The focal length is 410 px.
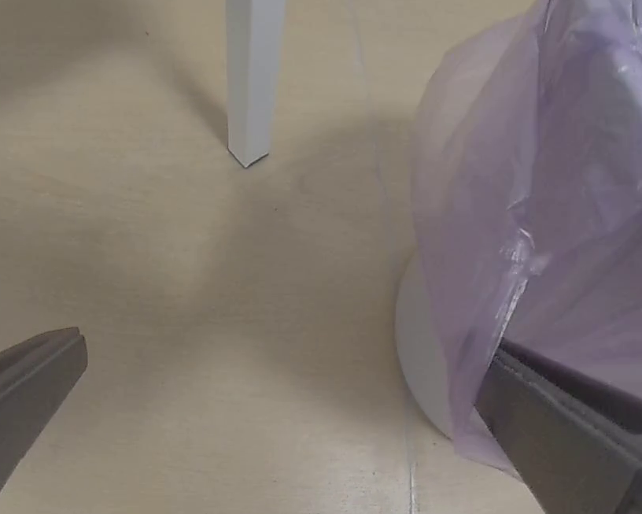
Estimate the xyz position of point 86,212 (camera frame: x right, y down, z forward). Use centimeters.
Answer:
(-18.0, -2.7, 28.3)

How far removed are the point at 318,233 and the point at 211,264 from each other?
83 mm

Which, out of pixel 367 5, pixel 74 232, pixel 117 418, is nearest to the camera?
pixel 117 418

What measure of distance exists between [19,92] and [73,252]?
0.619 ft

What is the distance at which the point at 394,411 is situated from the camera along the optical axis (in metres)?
0.278

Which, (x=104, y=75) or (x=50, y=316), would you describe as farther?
(x=104, y=75)

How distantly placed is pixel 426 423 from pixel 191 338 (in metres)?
0.168

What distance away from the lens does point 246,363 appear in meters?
0.272

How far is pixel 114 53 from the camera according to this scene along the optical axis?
1.116 feet

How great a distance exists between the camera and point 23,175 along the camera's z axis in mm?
281

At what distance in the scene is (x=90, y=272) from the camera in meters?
0.269

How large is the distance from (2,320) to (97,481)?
0.418 feet

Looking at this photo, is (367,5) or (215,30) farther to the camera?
(367,5)

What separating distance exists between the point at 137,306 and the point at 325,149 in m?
0.196

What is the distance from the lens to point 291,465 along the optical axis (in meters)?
0.256

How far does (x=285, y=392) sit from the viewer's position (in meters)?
0.270

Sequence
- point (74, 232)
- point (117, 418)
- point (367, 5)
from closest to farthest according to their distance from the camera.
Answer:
point (117, 418)
point (74, 232)
point (367, 5)

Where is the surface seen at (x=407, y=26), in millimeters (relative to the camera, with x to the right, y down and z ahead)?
(110, -264, 426)

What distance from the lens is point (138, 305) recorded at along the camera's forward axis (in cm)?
27.0

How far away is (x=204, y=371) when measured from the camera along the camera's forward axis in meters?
0.265

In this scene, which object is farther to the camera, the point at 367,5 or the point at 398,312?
the point at 367,5

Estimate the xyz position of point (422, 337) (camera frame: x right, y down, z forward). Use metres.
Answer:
(0.066, 0.054, 0.275)

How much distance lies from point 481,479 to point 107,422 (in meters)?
0.247
